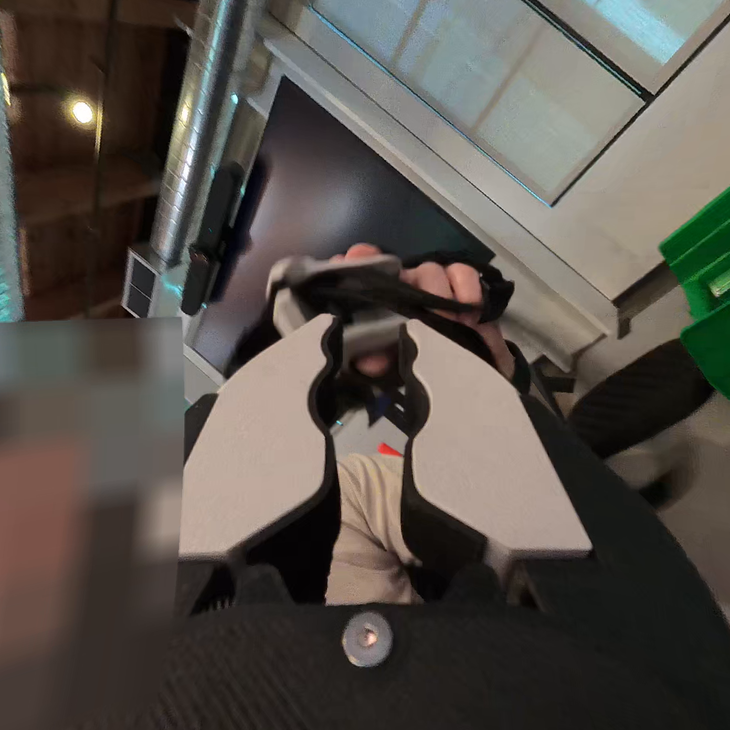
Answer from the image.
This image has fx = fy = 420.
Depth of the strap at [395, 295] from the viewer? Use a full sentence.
The strap at [395, 295] lies at roughly 0.19 metres from the camera.
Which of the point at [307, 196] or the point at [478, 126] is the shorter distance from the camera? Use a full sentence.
Between the point at [307, 196] and the point at [478, 126], the one closer to the camera is the point at [307, 196].
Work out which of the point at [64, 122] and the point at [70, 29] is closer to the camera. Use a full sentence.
From the camera's viewpoint, the closer of the point at [64, 122] and the point at [70, 29] is the point at [70, 29].
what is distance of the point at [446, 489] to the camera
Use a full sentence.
Seen from the camera, the point at [446, 489] lies at a depth of 0.07 metres.
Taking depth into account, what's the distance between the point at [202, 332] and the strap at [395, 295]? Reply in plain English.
Straight-line distance, the point at [202, 332] to the strap at [395, 295]: 2.41 metres.
